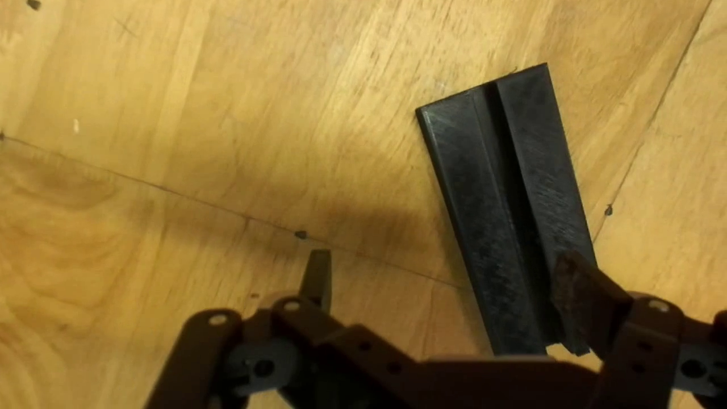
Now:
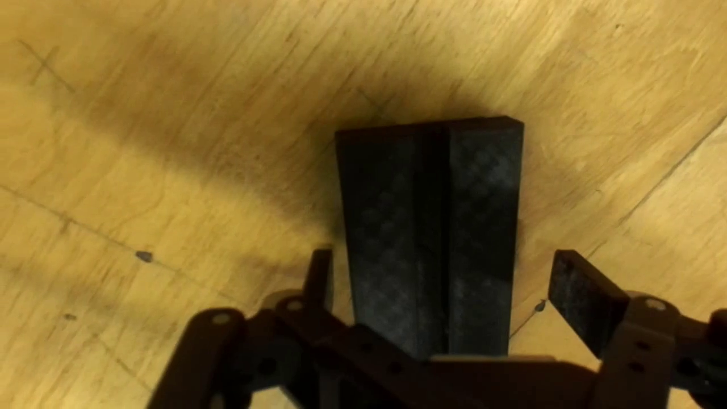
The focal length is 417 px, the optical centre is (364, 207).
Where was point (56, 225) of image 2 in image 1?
[241, 224]
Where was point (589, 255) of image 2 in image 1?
[634, 159]
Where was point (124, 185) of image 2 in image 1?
[282, 183]
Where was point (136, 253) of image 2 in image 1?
[295, 233]
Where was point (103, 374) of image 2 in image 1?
hidden
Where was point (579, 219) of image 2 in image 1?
[614, 129]
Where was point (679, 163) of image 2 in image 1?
[678, 66]
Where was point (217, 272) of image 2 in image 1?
[353, 236]
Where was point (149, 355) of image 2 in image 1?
hidden
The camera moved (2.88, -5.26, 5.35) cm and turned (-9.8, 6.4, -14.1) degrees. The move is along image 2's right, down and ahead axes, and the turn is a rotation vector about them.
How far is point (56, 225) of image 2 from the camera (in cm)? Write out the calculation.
Same point in image 1: (241, 224)
Lens distortion: small
Corrected for the turn = (241, 224) rotated by (9.8, -6.4, 14.1) degrees = (195, 114)
Disparity in x = 195 - 56 = 139 px
Pixels from centre = 195 - 364 = -169 px
Depth = (focal length × move right - pixels from centre × move ahead) / disparity = (417 × 2.88 - (-169) × 5.35) / 139 = (1200.96 - (-904.15)) / 139 = 2105.11 / 139 = 15.1 cm
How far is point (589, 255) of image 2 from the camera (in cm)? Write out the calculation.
Same point in image 1: (634, 159)
Lens distortion: small
Corrected for the turn = (634, 159) rotated by (9.8, -6.4, 14.1) degrees = (589, 151)
Disparity in y = 151 - 255 = -104 px
Pixels from centre = 151 - 207 = -56 px
Depth = (focal length × move down - pixels from centre × move ahead) / disparity = (417 × (-5.26) - (-56) × 5.35) / (-104) = (-2193.42 - (-299.6)) / (-104) = -1893.82 / (-104) = 18.2 cm
